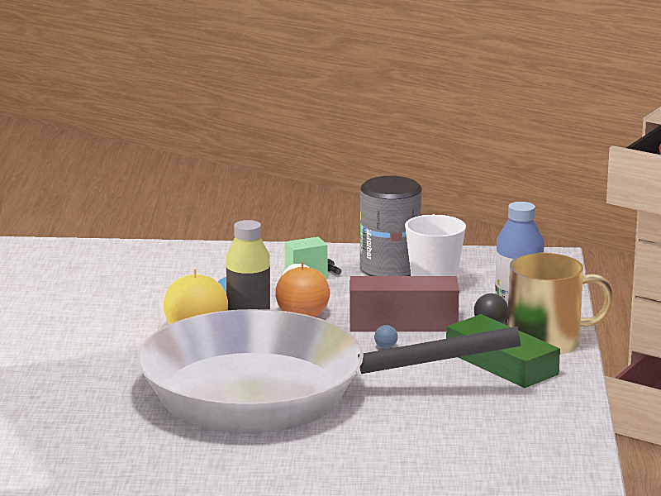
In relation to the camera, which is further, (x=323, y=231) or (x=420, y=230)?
(x=323, y=231)

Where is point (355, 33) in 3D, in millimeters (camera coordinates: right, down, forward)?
(62, -530, 5203)

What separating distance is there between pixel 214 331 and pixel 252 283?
80 millimetres

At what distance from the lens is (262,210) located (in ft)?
17.195

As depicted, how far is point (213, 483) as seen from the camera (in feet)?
6.762

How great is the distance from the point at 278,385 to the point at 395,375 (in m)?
0.131

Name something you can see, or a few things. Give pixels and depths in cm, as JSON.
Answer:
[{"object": "mug", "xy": [552, 298], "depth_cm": 231.5}, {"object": "can", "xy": [387, 224], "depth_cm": 251.2}]

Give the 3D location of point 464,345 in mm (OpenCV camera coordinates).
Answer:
(142, 103, 2223)

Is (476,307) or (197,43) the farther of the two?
(197,43)

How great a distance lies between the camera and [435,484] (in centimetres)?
206.1

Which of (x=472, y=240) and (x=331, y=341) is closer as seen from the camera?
(x=331, y=341)

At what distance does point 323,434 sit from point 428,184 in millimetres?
3099

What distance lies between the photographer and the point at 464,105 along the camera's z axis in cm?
509.8

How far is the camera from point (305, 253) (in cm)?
251.9

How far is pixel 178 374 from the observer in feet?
7.492

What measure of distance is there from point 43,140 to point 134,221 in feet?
2.235

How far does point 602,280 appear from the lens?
2351 millimetres

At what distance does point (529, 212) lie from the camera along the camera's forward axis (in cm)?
238.6
